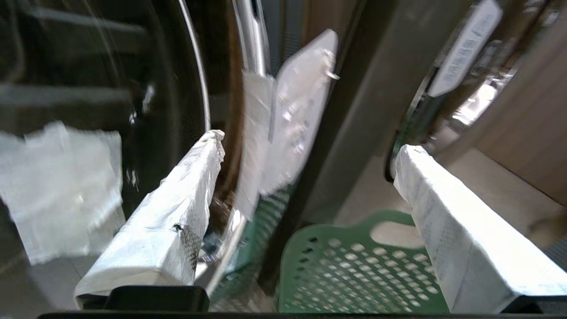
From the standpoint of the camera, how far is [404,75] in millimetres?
278

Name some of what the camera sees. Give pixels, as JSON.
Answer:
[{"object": "white tag", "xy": [301, 111]}]

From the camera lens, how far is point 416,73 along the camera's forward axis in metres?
0.28
